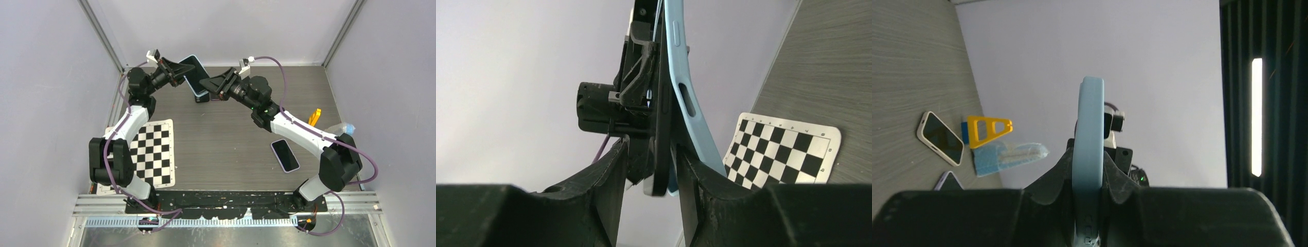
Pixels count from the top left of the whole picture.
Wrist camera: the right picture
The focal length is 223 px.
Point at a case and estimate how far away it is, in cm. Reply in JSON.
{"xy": [1091, 128], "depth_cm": 10.3}
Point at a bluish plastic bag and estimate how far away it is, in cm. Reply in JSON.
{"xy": [1008, 154], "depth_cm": 69.7}
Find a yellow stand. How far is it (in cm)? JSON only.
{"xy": [988, 128], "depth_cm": 64.6}
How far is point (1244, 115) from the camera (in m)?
2.45
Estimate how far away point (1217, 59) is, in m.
0.85
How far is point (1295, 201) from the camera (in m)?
2.04
